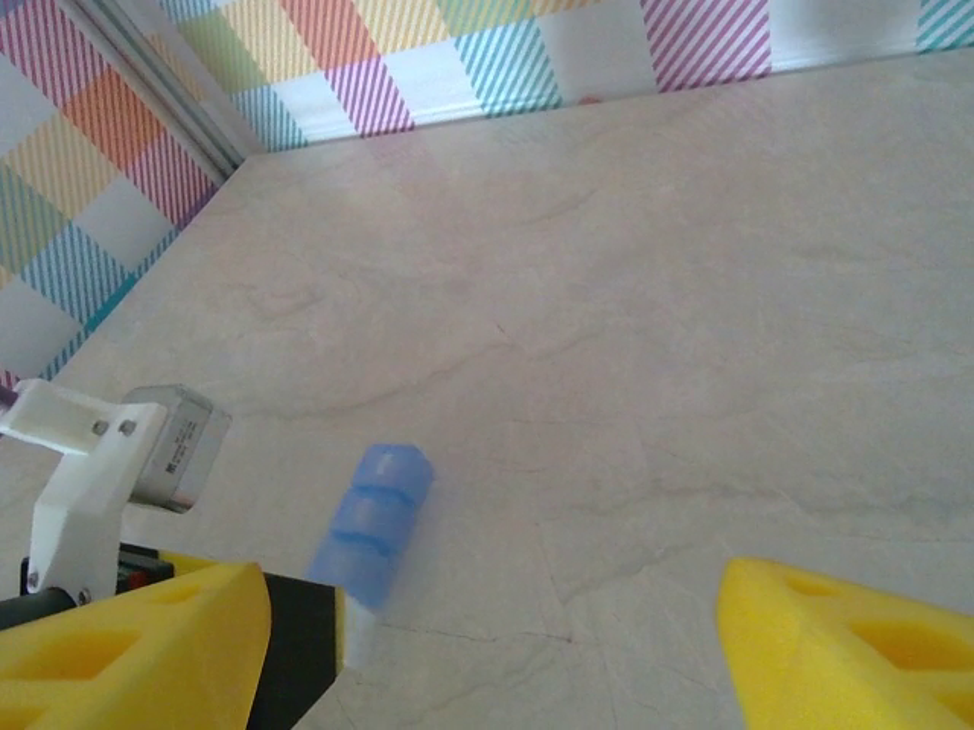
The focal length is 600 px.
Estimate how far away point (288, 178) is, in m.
0.697
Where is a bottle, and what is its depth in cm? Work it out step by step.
Location: (362, 546)
Edge pixels: (340, 506), (410, 536)
Apparent span = √((410 − 340)² + (536 − 506)²) = 76 px
Real span ≈ 4.3 cm
Distance from the camera = focal length × real span / apparent span = 600 × 4.3 / 76 = 33.9 cm
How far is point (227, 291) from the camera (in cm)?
58.8
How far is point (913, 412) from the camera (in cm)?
26.1
